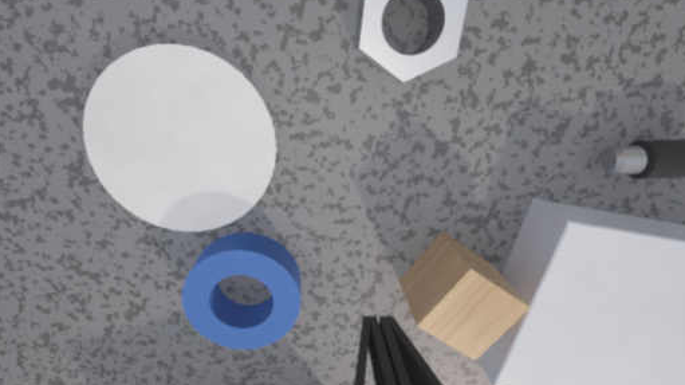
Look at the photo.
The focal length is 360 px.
How far is it, along the gripper's heading, from the fingertips to the plug, in cm?
around 7.7 cm

i need the depth for the block at column 460, row 297
Give it in cm.
around 16.1 cm

Lateral offset direction of the nut at column 437, row 7 relative to the TCP: left or right?
right

I need to know which of the roll of tape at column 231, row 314 and the box at column 624, row 311 is closer to the gripper fingertips.
the roll of tape

If the gripper moves 18 cm in the direction it points, is it still short of the nut at column 437, row 7, or not?
no

Sideways distance, fingertips to the plug, in cm?
13.6 cm to the right

